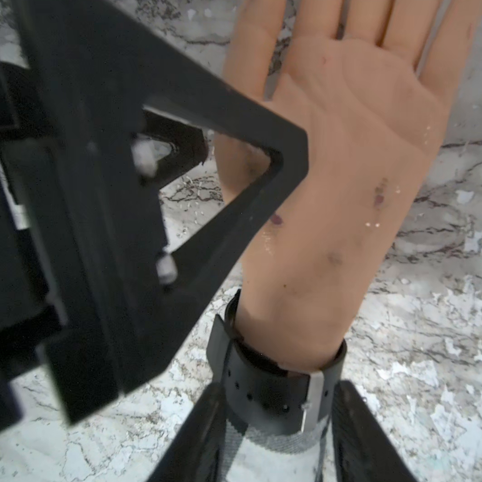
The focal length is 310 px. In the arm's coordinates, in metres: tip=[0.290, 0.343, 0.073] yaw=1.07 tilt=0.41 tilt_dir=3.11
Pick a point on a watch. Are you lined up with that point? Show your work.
Watch: at (294, 401)
Going straight down, the gripper lands at: (296, 317)
Error right in the image ≈ 0.005 m
Error up in the image ≈ -0.015 m
Image right, in the arm's axes = (cos(yaw), sin(yaw)) = (cos(1.07), sin(1.07)) = (0.480, 0.877)
Image up, in the arm's axes = (-sin(yaw), cos(yaw)) = (-0.877, 0.480)
Move = error right × image right + error up × image up = 0.005 × (0.480, 0.877) + (-0.015) × (-0.877, 0.480) = (0.016, -0.003) m
Target = tip + move = (0.290, 0.343) + (0.016, -0.003) = (0.306, 0.340) m
Distance to move = √(0.016² + (-0.003)²) = 0.016 m
Lined up (within 0.02 m)? 0.016 < 0.02, so yes
